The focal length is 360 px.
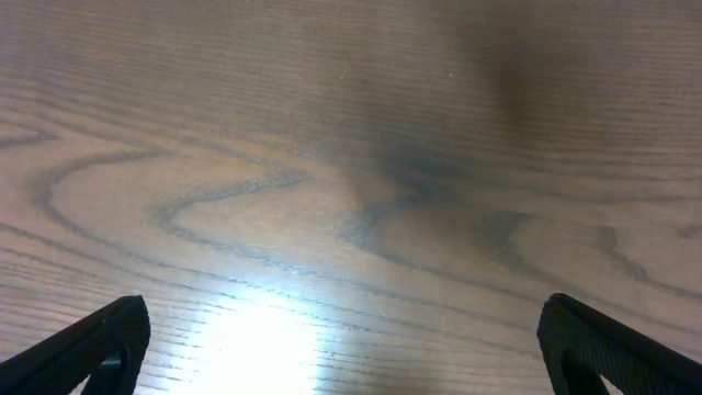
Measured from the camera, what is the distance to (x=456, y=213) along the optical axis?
0.249m

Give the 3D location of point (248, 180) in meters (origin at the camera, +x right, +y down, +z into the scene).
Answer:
(-0.072, -0.011, 0.257)

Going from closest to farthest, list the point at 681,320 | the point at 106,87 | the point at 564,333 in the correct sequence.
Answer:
the point at 564,333 → the point at 681,320 → the point at 106,87

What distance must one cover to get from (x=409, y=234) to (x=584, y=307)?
0.556ft

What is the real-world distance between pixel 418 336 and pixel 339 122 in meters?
0.159

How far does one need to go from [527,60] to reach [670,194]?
0.135m

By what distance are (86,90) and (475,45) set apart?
0.296 m

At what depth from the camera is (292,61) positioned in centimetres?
26.6

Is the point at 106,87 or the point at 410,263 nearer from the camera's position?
the point at 410,263

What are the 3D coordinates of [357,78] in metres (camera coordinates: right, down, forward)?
(0.007, -0.087, 0.262)

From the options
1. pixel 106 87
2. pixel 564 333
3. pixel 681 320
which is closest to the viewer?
pixel 564 333

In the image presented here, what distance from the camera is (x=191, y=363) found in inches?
9.62

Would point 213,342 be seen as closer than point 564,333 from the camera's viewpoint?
No

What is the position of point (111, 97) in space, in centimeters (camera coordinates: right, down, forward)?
(-18.0, -7.5, 26.8)

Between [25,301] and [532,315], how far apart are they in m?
0.357

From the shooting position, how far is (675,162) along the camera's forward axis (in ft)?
0.808

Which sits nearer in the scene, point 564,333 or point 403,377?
point 564,333

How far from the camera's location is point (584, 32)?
259mm

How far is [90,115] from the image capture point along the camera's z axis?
0.877 ft

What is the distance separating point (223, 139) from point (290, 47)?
85 millimetres

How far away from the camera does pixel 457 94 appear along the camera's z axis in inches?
10.15

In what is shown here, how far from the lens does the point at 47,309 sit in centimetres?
25.2

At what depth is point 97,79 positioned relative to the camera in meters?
0.270
